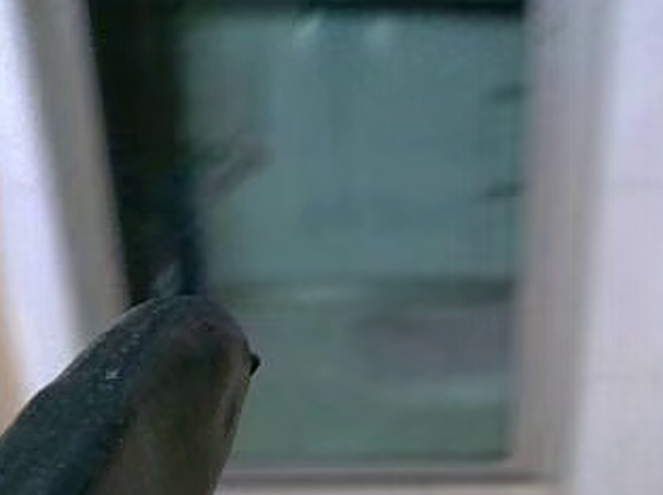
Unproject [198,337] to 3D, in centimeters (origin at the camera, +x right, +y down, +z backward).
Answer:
(-1.3, 0.9, -8.8)

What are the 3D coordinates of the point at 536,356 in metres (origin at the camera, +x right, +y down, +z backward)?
(0.279, 0.148, -1.142)

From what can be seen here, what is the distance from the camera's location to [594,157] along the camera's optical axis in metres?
0.957

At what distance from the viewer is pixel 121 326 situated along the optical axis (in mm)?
94

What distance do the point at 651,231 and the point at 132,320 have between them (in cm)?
95.2

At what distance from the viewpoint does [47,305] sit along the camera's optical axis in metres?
1.081

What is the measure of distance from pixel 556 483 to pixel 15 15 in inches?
34.36

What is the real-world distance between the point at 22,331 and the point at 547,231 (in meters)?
0.656

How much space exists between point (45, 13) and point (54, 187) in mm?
193

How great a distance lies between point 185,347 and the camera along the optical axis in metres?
0.084

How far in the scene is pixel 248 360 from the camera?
109 mm

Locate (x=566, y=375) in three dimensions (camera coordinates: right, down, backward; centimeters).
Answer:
(30.2, 16.4, -107.3)

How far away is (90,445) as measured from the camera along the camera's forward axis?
69mm

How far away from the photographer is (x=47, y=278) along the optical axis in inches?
42.09

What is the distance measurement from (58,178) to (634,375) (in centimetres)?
73.0

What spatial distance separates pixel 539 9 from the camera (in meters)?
1.024

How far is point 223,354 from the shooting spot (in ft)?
0.311
